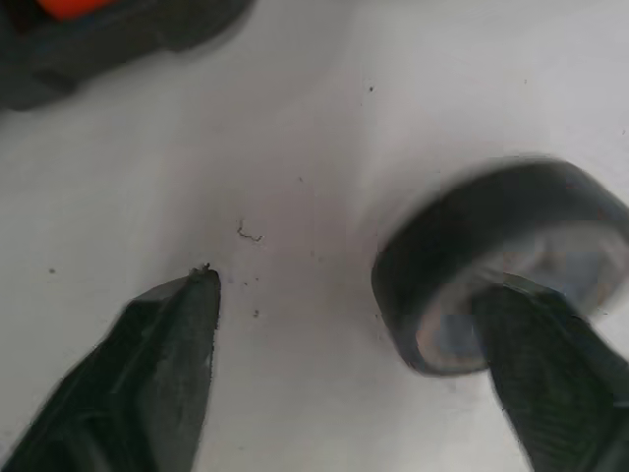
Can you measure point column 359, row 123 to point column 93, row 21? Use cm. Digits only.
6.9
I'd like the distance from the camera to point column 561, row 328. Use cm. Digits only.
6.7
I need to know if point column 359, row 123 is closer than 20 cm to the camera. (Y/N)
Y
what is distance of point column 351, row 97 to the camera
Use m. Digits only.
0.114
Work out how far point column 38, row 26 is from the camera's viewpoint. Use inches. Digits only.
3.5
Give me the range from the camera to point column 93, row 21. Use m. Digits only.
0.084
